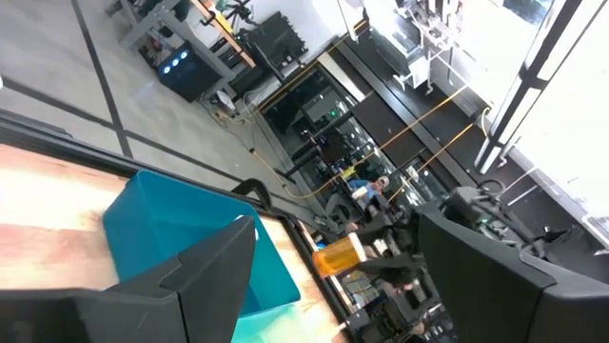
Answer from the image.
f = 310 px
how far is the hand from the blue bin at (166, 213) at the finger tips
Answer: 375 millimeters, roughly.
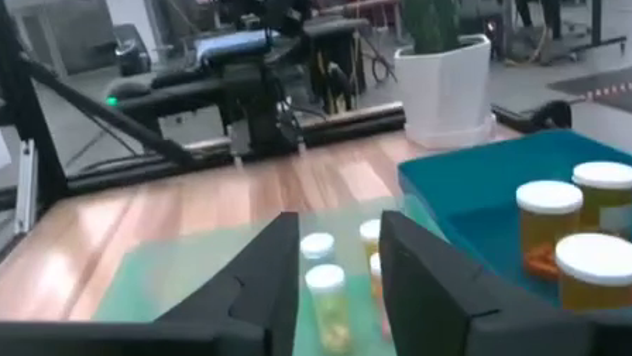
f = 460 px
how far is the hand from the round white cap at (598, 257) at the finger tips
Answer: 256 millimeters, roughly.
